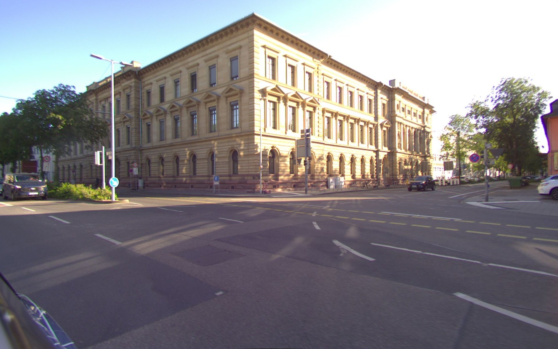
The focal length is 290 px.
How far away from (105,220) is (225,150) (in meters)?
20.4

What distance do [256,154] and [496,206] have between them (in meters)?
18.8

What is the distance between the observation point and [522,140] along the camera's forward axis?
3647 cm

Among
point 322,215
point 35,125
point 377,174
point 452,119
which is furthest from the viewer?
point 452,119

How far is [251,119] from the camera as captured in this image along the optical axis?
28.0 meters

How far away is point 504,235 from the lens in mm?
6853

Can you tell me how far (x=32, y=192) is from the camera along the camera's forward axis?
20.6 metres

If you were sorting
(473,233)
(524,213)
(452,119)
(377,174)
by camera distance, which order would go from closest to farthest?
1. (473,233)
2. (524,213)
3. (377,174)
4. (452,119)

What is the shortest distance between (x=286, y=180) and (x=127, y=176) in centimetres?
2576

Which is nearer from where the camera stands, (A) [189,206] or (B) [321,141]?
(A) [189,206]

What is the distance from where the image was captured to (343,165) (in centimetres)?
4014

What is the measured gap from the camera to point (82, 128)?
26.2 metres

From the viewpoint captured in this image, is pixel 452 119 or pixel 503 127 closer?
pixel 503 127

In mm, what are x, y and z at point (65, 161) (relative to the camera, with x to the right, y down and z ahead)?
(-44501, -2462, 61678)

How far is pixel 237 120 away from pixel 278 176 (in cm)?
720

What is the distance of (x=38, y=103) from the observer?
25.6m

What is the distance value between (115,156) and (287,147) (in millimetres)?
29207

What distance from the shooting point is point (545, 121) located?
3764cm

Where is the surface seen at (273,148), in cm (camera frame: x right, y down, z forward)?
(-15, -248, 2942)

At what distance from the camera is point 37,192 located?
20944mm

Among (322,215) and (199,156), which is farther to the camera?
(199,156)

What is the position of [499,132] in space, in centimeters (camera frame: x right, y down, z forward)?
(3103, -548, 4007)

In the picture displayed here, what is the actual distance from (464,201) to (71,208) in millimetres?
23215
